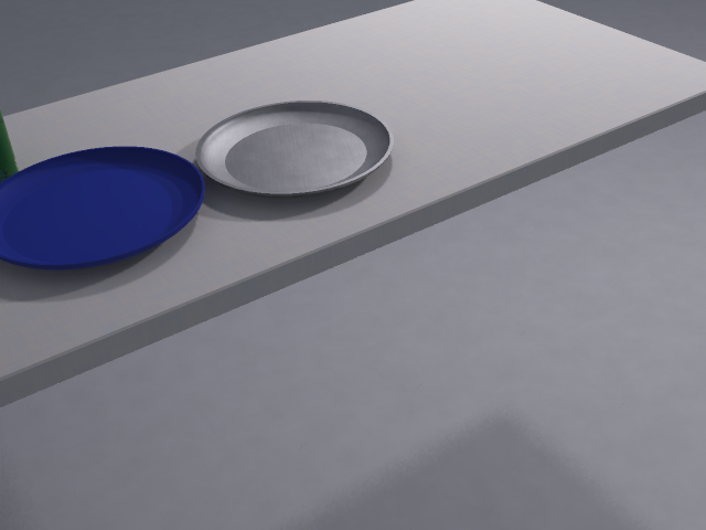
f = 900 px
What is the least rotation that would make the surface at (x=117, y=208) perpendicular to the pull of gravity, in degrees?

0 deg

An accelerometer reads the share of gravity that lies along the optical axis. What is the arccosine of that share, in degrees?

55 deg

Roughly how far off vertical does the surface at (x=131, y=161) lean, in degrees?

68 deg

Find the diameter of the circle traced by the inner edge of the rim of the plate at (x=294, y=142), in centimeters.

22 centimetres

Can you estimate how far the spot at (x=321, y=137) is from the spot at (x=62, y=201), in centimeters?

30 centimetres

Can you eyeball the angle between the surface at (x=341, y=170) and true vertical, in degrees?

90 deg

